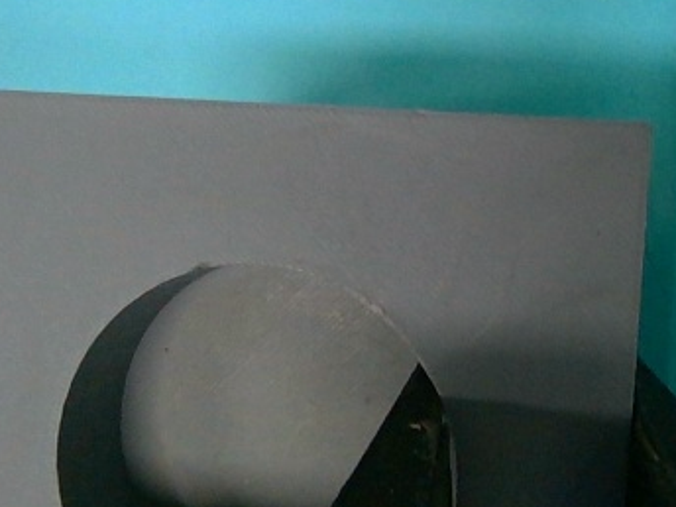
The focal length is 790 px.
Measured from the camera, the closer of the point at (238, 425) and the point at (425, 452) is the point at (425, 452).
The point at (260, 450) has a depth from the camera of 109 mm.
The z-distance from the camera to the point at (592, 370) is 86 mm.
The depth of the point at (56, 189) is 102 mm.
